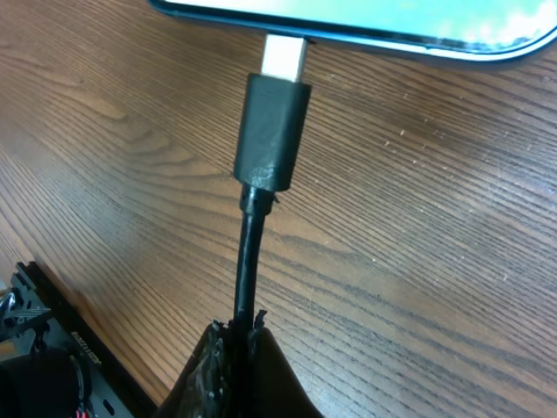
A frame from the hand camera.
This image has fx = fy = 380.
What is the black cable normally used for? It is normally used to charge a device or transfer data.
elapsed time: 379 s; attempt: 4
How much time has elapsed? 379 s
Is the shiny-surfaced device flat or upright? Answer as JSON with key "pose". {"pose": "flat"}
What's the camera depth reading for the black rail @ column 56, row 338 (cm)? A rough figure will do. Around 34 centimeters
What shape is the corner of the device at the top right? The corner is smoothly rounded.
